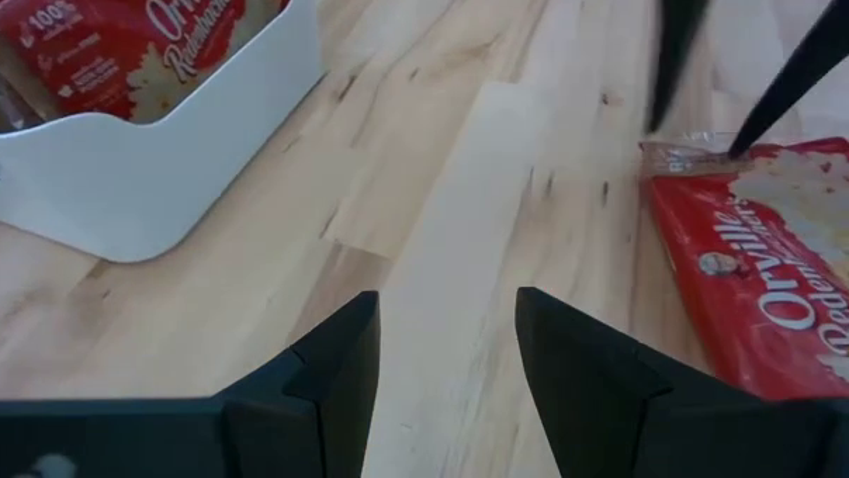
(1) How should the TCP move vertically in its camera image, up or down, to point straight at the white plastic rectangular bin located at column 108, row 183?
Solution: For the fingers to point right at the white plastic rectangular bin, the wrist-cam view says move up.
(2) fingers to the red popcorn bag located at column 752, row 212 how far
Solution: Distance from the claw tips to the red popcorn bag located at column 752, row 212 is estimated at 6.3 in.
(3) to reach the white plastic rectangular bin do the jaws go right?
Solution: no
(4) find the forward offset of the white plastic rectangular bin from the fingertips along the approach axis
Solution: The approach-axis offset between the TCP and the white plastic rectangular bin is 2.7 in.
